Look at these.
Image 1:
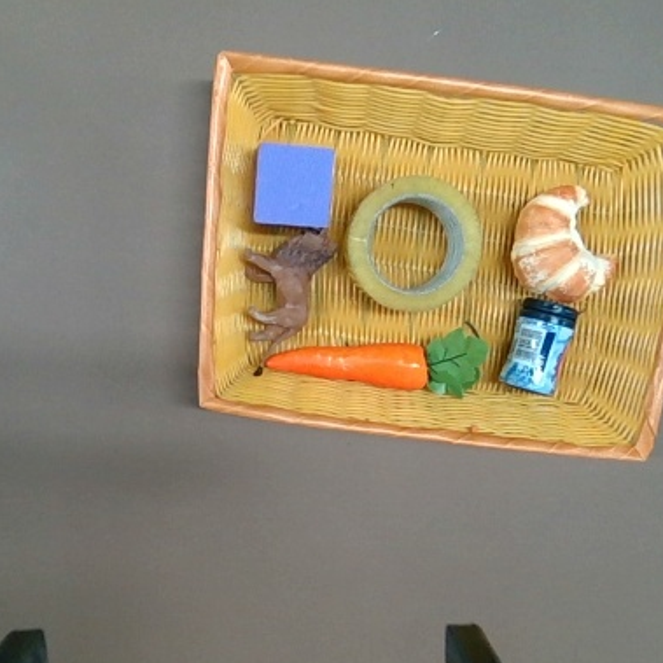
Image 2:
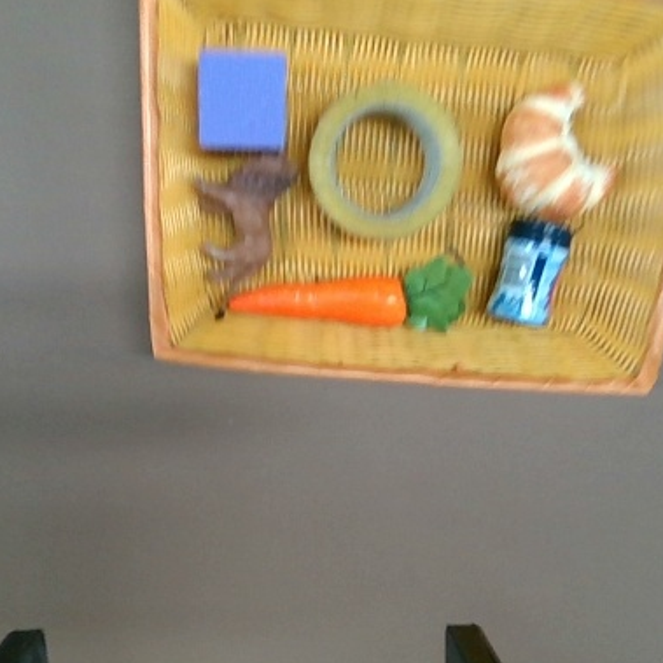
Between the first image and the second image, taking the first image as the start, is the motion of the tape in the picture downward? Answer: no
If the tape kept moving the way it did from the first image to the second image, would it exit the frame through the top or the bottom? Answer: the top
